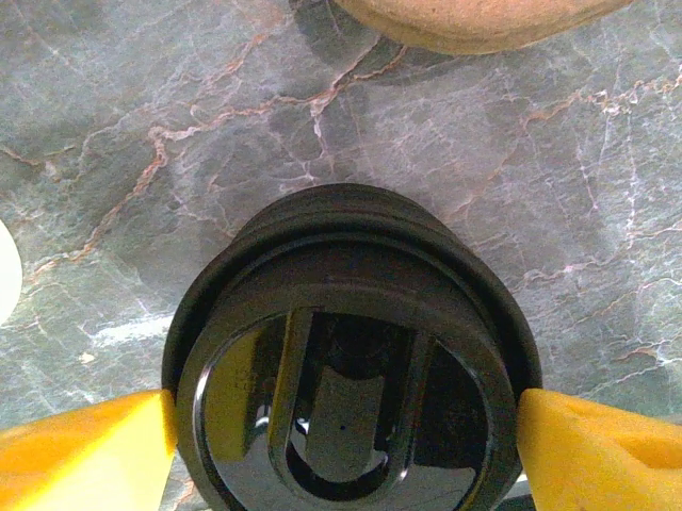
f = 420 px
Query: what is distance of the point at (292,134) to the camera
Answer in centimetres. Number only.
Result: 12.6
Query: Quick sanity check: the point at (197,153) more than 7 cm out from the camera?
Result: Yes.
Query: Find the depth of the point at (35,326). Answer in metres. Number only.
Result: 0.139
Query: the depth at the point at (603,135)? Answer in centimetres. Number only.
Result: 13.2
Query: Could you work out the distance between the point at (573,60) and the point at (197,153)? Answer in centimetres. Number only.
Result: 11.7
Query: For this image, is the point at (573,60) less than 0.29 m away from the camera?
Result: Yes.
